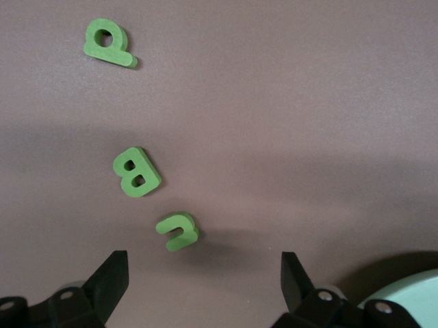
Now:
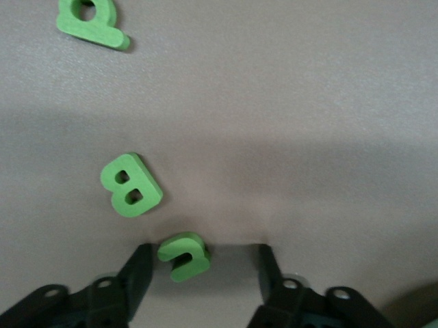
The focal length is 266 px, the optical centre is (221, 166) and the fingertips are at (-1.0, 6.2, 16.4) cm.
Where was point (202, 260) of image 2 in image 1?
[192, 233]
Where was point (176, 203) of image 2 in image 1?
[171, 187]
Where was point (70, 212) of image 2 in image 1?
[88, 193]
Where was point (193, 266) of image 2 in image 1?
[184, 238]
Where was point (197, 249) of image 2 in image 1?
[188, 224]
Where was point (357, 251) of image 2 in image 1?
[320, 230]
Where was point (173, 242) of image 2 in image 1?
[168, 218]
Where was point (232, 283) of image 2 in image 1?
[217, 254]
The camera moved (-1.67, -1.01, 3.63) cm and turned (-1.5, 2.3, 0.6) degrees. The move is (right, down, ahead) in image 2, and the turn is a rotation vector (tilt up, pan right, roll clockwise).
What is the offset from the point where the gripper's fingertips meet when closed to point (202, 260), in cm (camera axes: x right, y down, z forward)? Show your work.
Match in image 1: (192, 233)
Lens distortion: small
With the camera's turn undone = (192, 233) rotated by (1.5, -2.3, -0.6) degrees = (182, 226)
Parallax in y = 226 - 260 = -34 px
Pixels from centre = 226 - 166 = 60 px
Depth = (focal length * move down - pixels from centre * move ahead) / parallax = (266 * (-1.01) - 60 * 3.63) / (-34) = (-268.66 - 217.8) / (-34) = -486.46 / (-34) = 14.3 cm
Right of the camera = (x - centre x) * depth / focal length = (202 - 221) * 14.3 / 266 = -1.0 cm
Down from the camera = (y - centre y) * depth / focal length = (260 - 166) * 14.3 / 266 = 5.1 cm
From the fingertips = (right, down, depth) - fingertips = (-1.0, 5.1, 14.3) - (-1.0, 6.2, 16.4) = (0.0, -1.1, -2.1) cm
Would the fingertips close on that exact spot? maybe
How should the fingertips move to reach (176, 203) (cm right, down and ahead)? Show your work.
Match in image 1: (171, 187)
Lens distortion: small
With the camera's turn undone = (171, 187) rotated by (1.5, -2.3, -0.6) degrees = (160, 181)
Parallax in y = 181 - 203 = -22 px
Pixels from centre = 181 - 166 = 15 px
Depth = (focal length * move down - pixels from centre * move ahead) / parallax = (266 * (-1.01) - 15 * 3.63) / (-22) = (-268.66 - 54.45) / (-22) = -323.11 / (-22) = 14.7 cm
Right of the camera = (x - centre x) * depth / focal length = (176 - 221) * 14.7 / 266 = -2.5 cm
Down from the camera = (y - centre y) * depth / focal length = (203 - 166) * 14.7 / 266 = 2.0 cm
From the fingertips = (right, down, depth) - fingertips = (-2.5, 2.0, 14.7) - (-1.0, 6.2, 16.4) = (-1.5, -4.2, -1.7) cm
Would the fingertips close on that exact spot? no
